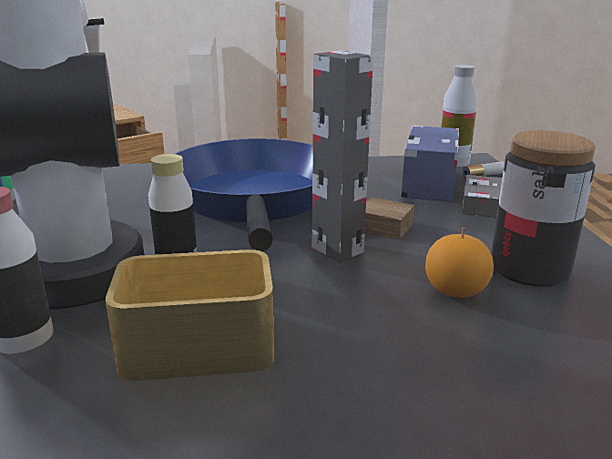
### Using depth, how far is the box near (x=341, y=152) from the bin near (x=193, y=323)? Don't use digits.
Two hundred thirty-three millimetres.

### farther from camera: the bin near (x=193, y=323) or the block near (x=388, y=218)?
The block.

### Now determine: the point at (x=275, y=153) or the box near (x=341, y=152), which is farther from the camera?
The point at (x=275, y=153).

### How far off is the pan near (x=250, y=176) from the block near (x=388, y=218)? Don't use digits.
Two hundred sixty-eight millimetres.

